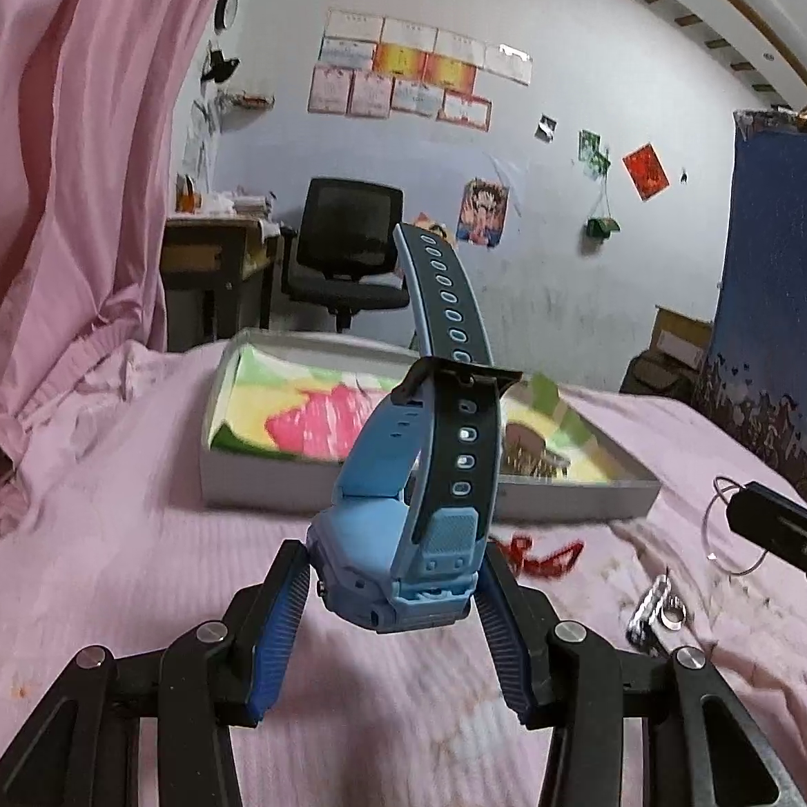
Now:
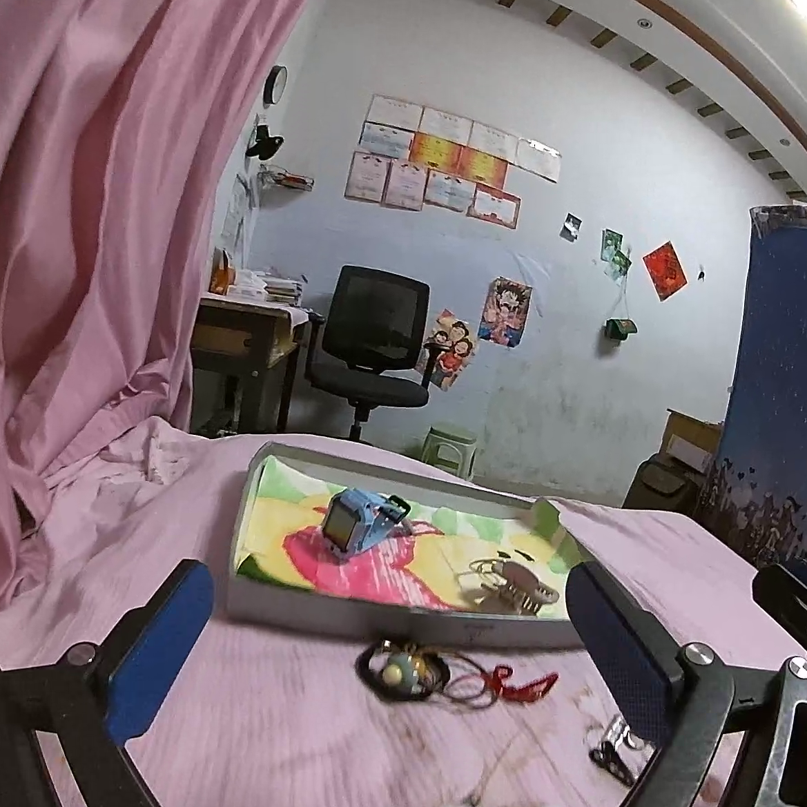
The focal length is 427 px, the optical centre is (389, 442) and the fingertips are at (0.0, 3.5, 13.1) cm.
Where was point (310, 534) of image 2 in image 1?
[294, 415]
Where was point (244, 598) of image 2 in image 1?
[221, 476]
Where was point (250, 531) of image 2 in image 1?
[228, 415]
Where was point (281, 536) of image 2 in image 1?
[262, 418]
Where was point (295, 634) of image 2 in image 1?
[281, 516]
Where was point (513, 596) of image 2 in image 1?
[522, 461]
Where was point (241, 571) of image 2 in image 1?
[214, 443]
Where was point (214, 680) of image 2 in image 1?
[192, 573]
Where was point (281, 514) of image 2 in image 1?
[261, 398]
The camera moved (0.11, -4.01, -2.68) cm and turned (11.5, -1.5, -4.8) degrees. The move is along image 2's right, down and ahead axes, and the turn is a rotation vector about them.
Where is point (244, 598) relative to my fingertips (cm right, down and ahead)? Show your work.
In image 1: (221, 476)
Lens distortion: too large to triangulate
Depth by eye ≈ 22.7 cm
Right of the camera ≈ -8.5 cm
Down from the camera ≈ 9.1 cm
Offset = (right, down, depth) − fingertips = (-8.5, 9.1, 22.7) − (0.0, 3.5, 13.1) = (-8.5, 5.6, 9.6) cm
Between the fingers? no
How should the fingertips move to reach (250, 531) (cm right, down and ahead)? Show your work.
In image 1: (228, 415)
Lens distortion: too large to triangulate
Depth by eye ≈ 32.7 cm
Right of the camera ≈ -11.3 cm
Down from the camera ≈ 7.1 cm
Offset = (right, down, depth) − fingertips = (-11.3, 7.1, 32.7) − (0.0, 3.5, 13.1) = (-11.3, 3.6, 19.6) cm
Between the fingers? no
